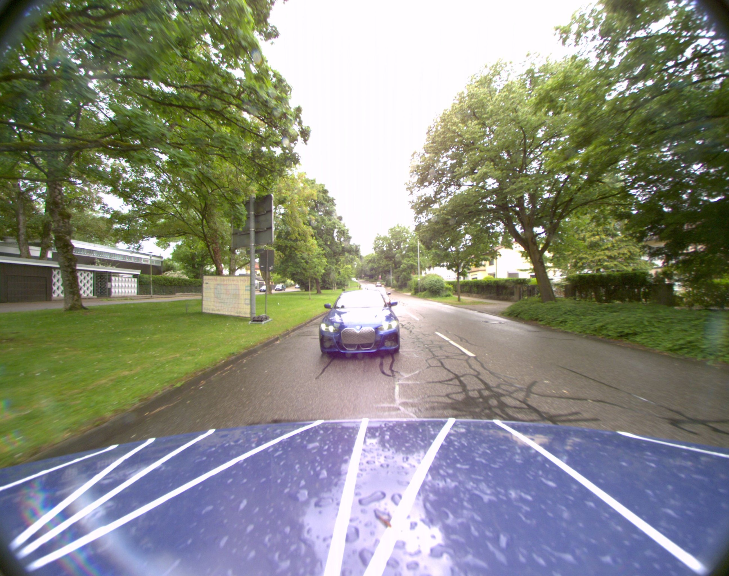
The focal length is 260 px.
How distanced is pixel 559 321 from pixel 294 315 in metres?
11.4

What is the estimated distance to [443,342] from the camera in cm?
720

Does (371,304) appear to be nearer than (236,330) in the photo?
Yes

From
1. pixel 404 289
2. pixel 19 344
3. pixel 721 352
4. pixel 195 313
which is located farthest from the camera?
pixel 404 289

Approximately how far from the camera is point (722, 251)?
8.50 metres

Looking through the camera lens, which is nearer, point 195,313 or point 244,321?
point 244,321

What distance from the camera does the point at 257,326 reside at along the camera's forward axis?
9.77 metres

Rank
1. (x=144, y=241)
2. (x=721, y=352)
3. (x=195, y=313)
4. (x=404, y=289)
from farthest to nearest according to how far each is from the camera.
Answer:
(x=404, y=289) > (x=144, y=241) > (x=195, y=313) > (x=721, y=352)

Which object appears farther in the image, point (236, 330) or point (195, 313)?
point (195, 313)

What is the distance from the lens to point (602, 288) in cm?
1331

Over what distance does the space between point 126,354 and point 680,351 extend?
40.8 feet

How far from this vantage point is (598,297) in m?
13.5

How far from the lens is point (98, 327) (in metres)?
8.50

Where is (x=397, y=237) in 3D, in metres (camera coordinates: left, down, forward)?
(-6.92, -11.53, 55.77)

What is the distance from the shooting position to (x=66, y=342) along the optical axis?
6.46 metres

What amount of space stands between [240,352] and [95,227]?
25745mm

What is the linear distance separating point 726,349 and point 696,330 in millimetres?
1087

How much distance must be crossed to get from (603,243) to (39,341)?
2767cm

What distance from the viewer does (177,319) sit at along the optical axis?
10.5m

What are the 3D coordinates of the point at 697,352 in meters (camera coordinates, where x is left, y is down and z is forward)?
(-7.07, 1.32, 5.46)

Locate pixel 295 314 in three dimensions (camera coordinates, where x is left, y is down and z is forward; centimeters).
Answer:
(376, 127, 1359)

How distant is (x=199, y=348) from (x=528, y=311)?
12315 millimetres

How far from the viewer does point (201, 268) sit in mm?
45929
